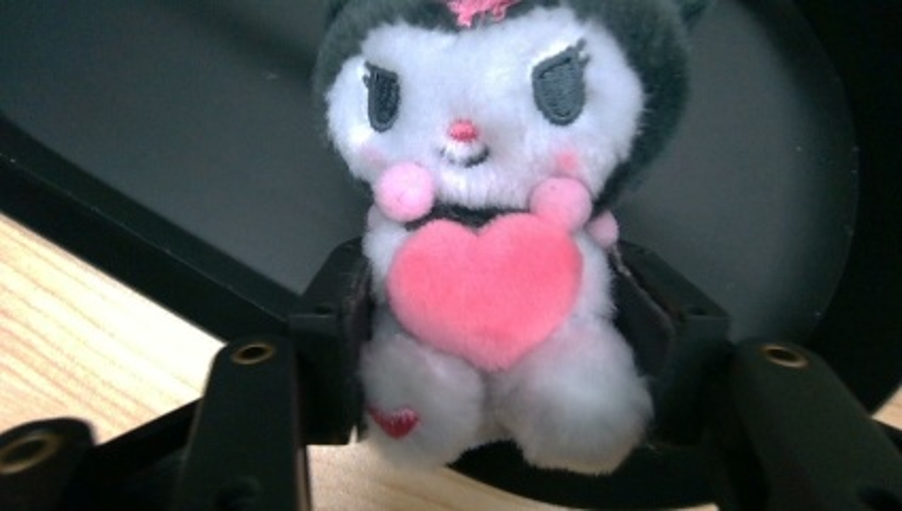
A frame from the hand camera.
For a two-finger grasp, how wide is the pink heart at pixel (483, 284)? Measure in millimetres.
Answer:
25 millimetres
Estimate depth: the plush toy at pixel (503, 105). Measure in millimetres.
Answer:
69 millimetres
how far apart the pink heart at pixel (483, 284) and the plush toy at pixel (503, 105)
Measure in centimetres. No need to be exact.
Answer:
3 centimetres
